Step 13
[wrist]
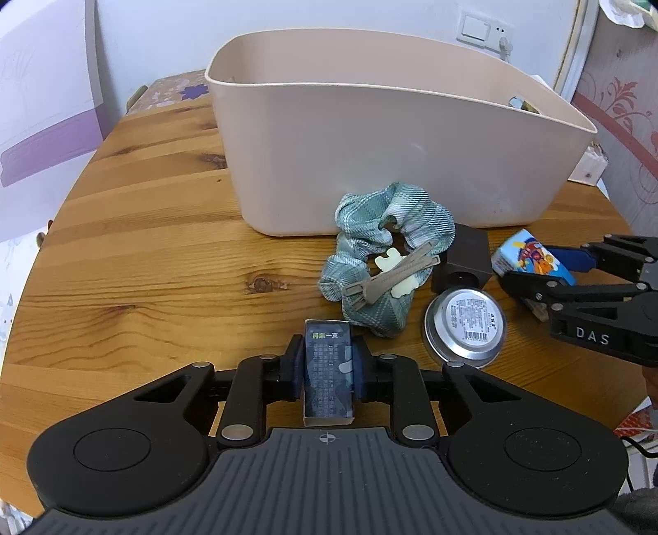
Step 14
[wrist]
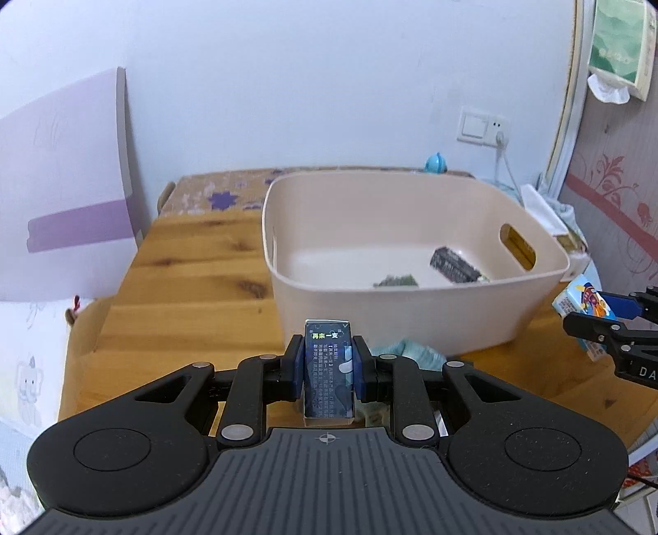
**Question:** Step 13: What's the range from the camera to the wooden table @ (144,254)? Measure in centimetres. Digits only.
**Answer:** 20.8

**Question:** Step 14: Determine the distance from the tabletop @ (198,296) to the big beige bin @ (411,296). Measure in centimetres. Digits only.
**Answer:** 26.0

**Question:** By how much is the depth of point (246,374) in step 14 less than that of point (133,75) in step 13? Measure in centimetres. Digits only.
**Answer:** 38.0

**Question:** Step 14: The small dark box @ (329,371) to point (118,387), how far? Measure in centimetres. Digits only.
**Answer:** 25.8

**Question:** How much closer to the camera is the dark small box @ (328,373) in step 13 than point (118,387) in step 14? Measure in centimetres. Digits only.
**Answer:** 12.3

